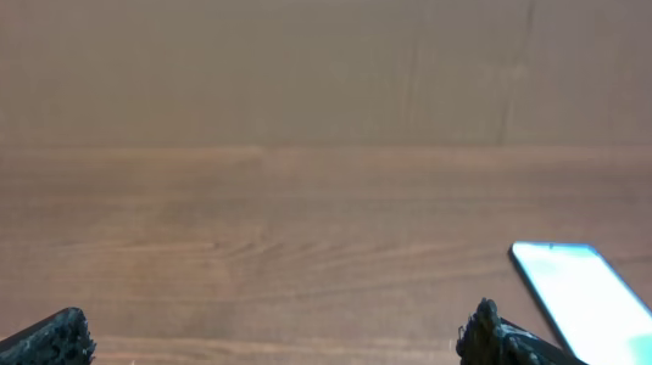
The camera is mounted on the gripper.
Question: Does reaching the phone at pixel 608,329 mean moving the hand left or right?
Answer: right

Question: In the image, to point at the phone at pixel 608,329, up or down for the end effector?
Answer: down

